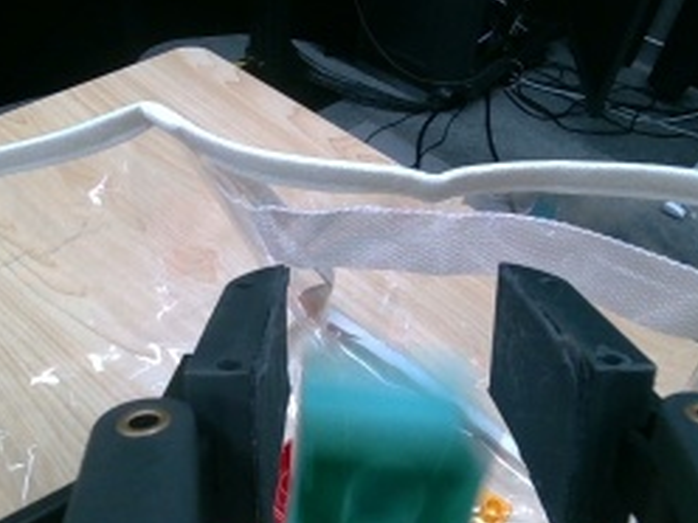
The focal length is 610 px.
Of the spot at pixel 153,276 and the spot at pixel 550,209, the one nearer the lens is the spot at pixel 550,209.
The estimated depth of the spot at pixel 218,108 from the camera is 0.51 meters.
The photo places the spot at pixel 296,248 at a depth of 0.21 meters.
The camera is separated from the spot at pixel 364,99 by 1.69 meters.
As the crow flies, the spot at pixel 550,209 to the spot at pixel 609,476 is 0.15 meters.
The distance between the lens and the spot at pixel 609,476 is 0.08 meters.
